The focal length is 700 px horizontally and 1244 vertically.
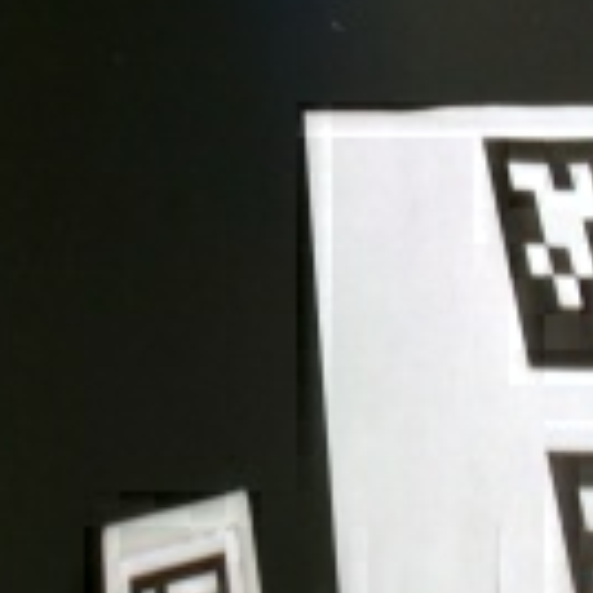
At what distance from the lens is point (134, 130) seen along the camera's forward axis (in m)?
0.20

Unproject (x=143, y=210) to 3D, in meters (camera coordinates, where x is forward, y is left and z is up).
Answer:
(0.190, 0.042, 0.013)

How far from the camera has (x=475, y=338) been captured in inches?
7.19

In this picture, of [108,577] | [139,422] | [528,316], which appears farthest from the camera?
[528,316]

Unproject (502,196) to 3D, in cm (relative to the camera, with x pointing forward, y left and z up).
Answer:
(20.4, -5.8, 1.6)

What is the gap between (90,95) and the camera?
0.21 m

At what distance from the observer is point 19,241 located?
18.2cm

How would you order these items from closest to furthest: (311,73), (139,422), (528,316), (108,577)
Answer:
(108,577) < (139,422) < (528,316) < (311,73)

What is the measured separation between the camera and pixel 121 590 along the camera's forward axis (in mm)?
136

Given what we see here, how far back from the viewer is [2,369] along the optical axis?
0.545ft

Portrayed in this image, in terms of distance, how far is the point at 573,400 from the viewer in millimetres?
178

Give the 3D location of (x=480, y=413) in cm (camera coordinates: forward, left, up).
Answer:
(17.4, -4.4, -1.6)

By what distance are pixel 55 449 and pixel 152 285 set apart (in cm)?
3.6

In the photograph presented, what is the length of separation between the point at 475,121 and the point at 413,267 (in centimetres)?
4.2

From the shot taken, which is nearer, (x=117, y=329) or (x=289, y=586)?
(x=289, y=586)

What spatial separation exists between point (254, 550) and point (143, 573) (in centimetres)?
2.7

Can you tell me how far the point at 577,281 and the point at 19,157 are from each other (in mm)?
154

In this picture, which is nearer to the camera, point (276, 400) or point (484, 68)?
point (276, 400)

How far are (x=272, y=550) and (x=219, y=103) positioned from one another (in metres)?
0.09

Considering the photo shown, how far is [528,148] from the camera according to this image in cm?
21.3

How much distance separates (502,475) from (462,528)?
0.01 meters

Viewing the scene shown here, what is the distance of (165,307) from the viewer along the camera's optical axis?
17.8 centimetres
